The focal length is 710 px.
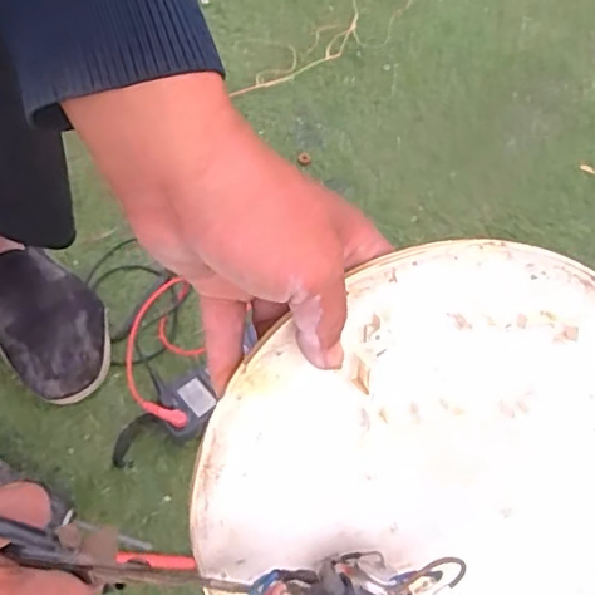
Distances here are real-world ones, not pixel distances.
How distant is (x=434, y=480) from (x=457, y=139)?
570 millimetres

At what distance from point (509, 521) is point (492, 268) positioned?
6.11 inches

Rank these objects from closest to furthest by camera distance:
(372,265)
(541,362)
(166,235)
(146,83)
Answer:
(146,83), (166,235), (372,265), (541,362)

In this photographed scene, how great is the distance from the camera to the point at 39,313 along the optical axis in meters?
0.679

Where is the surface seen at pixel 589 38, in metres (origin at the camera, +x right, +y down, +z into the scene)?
(0.420, -0.373, 1.003)

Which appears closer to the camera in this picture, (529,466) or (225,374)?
(225,374)

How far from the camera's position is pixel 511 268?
35.1cm

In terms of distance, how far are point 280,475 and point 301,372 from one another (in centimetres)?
5.7

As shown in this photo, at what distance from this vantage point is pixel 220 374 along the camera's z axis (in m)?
0.341

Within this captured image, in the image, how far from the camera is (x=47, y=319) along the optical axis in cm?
68.0

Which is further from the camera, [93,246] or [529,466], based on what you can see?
[93,246]

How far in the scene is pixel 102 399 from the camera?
685 millimetres

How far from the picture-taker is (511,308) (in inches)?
14.04

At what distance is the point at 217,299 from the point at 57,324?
0.387 metres

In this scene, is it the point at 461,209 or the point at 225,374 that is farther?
the point at 461,209

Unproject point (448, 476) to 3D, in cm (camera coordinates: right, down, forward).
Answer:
(8.3, 9.8, 38.3)

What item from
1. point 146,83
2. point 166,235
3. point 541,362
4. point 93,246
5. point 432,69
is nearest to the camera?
point 146,83

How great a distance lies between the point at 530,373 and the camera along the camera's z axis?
369mm

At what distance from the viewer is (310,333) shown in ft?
1.027

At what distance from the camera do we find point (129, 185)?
288 mm

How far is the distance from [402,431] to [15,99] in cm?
31.1

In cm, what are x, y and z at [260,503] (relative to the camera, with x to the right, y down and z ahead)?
(-1.9, 10.5, 36.2)

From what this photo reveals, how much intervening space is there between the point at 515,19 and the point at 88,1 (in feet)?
2.942
